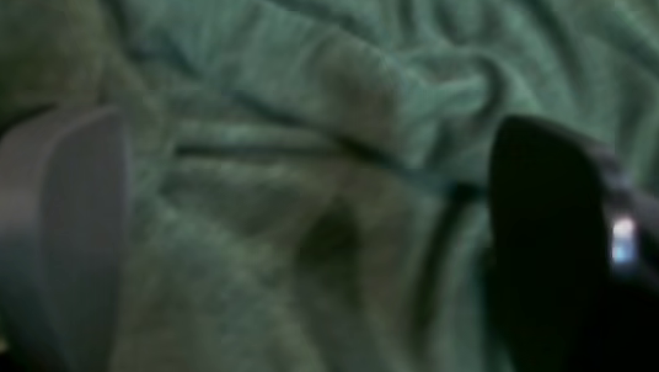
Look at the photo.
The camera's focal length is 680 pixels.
Point x=223, y=123 sits 139mm from the camera.
From the lens, point x=504, y=31 is about 168mm away.
The depth of point x=341, y=210 is 145mm.
Of point x=455, y=49 and point x=148, y=362, the more distant from the viewpoint is point x=455, y=49.
The distance from the camera to point x=202, y=229 is 136mm.
Measured from the camera, point x=123, y=17 is 134mm away.
Between point x=455, y=49 and point x=148, y=362, the distance is 93mm.
